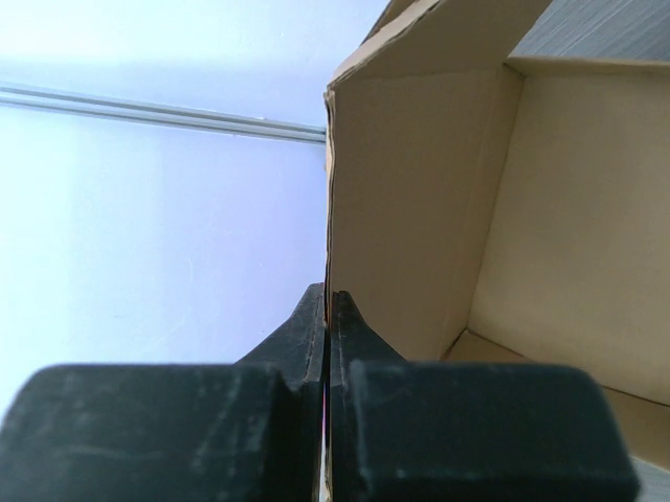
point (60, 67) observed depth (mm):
668
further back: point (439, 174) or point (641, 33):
point (641, 33)
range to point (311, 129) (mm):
938
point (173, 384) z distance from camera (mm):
34
